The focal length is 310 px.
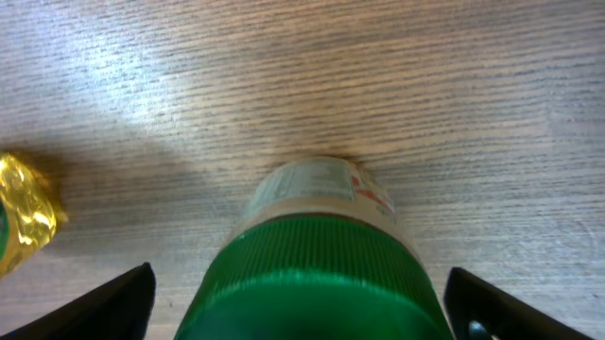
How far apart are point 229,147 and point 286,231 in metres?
0.078

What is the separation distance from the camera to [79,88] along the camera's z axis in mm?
138

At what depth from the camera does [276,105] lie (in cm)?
13.2

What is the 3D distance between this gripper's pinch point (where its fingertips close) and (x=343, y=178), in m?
0.037

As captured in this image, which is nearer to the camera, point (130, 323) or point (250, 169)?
point (130, 323)

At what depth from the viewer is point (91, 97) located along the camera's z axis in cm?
13.9

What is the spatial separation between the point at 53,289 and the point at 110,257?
0.046 m

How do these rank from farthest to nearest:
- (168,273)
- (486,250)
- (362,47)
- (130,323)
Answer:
(168,273), (486,250), (362,47), (130,323)

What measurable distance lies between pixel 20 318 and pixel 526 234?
0.283 m

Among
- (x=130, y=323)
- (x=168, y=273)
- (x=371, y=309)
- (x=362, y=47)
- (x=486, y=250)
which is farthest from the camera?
(x=168, y=273)

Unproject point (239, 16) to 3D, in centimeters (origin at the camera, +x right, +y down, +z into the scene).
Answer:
(-2.4, -6.2, 12.3)

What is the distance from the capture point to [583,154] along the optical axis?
4.97 inches

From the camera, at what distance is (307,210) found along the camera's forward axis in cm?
8.0

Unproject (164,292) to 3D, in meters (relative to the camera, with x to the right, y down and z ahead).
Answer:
(-0.075, 0.068, 0.168)

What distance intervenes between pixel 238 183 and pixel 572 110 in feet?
0.469

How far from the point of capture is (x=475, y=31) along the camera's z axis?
11.6 centimetres

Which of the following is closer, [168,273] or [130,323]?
[130,323]

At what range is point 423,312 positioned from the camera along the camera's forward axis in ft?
0.198

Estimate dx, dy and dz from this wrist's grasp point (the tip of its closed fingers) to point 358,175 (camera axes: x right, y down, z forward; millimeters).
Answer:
(23, -33, 25)

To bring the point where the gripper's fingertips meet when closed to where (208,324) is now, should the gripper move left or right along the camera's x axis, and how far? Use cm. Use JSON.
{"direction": "left", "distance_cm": 1.8}

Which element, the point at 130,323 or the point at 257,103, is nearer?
the point at 130,323

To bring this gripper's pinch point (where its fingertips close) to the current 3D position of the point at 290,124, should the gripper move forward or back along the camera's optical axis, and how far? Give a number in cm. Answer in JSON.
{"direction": "forward", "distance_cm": 3.9}

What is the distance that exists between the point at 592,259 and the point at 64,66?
255 millimetres

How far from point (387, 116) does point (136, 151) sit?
0.116 meters

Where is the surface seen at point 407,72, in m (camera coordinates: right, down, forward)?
(0.044, -0.039, 0.123)

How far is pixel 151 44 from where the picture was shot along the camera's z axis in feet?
0.424

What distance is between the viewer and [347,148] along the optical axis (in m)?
0.135
